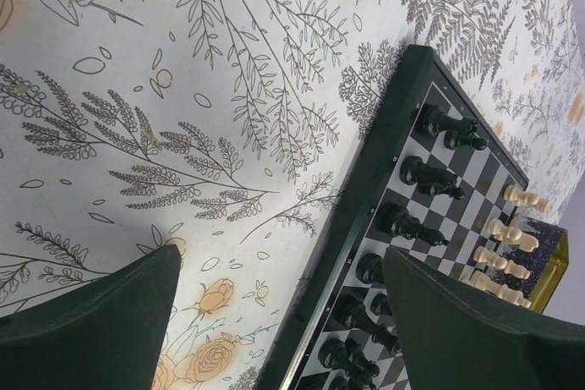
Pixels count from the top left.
How far do the arm's fingertips sit from the pale pawn at (485, 255), in millimeters?
Approximately 284 mm

How far do the arm's fingertips sit from the floral cloth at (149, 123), in millimeters?
Approximately 70 mm

How far do the arm's fingertips sit from the board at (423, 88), in millimeters?
Approximately 125 mm

